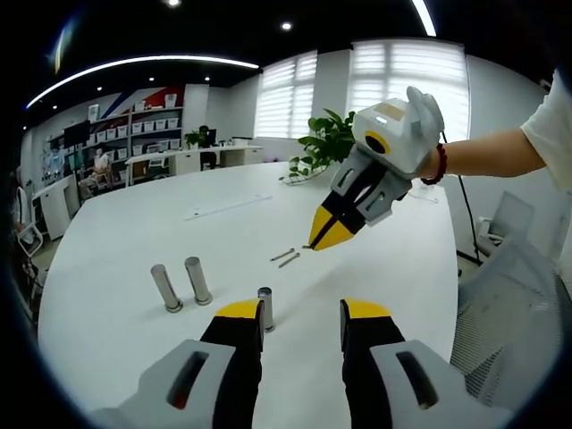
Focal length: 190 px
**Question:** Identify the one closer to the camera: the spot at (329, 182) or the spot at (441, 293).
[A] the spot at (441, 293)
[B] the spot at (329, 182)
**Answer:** [A] the spot at (441, 293)

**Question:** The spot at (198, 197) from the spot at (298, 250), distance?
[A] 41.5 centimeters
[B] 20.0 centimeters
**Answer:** [A] 41.5 centimeters

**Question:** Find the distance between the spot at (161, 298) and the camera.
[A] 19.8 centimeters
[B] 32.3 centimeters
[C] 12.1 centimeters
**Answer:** [A] 19.8 centimeters

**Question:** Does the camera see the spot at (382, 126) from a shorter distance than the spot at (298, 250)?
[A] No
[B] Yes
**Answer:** [B] Yes

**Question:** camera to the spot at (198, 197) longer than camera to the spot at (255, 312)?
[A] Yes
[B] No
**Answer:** [A] Yes

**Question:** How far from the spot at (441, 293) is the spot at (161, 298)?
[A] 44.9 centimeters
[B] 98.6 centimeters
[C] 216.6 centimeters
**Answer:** [A] 44.9 centimeters

